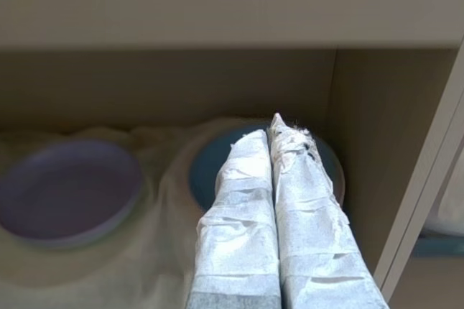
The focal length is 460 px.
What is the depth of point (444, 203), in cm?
55.3
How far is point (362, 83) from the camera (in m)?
0.548
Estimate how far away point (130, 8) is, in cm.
28.8
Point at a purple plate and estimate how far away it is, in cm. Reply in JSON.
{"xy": [67, 190], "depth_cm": 63.7}
